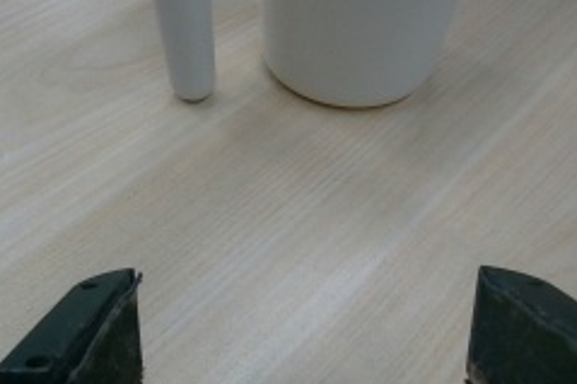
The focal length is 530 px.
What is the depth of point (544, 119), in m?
0.201
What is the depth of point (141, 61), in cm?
21.6
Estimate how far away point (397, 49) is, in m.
0.180
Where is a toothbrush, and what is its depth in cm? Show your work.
Pixel: (184, 35)
Edge pixels: (163, 39), (214, 36)
Apparent size = √((214 − 163)² + (39 − 36)²) = 51 px
True size ≈ 1.7 cm
Distance = focal length × true size / apparent size = 530 × 1.7 / 51 = 17.7 cm
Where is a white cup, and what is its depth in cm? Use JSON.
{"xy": [358, 35], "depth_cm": 17.5}
